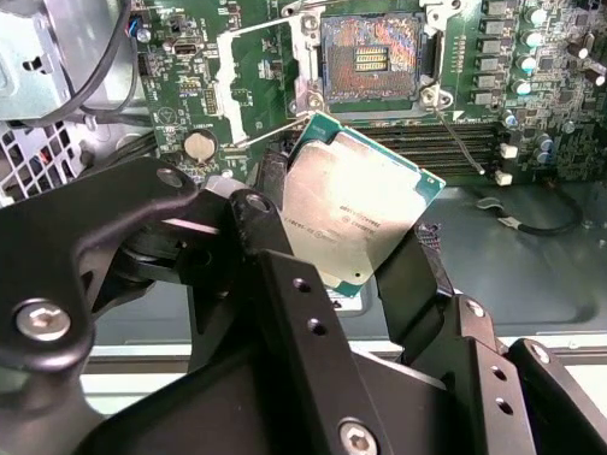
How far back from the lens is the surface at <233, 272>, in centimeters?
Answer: Approximately 10.5 cm.
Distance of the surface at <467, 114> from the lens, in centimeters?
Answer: I'd estimate 30.5 cm.
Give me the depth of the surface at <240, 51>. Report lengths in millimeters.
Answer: Somewhere near 288 mm.
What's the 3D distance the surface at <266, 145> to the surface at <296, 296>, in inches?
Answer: Roughly 9.8 in.
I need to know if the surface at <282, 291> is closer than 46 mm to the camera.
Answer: no
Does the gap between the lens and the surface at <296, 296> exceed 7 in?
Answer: no
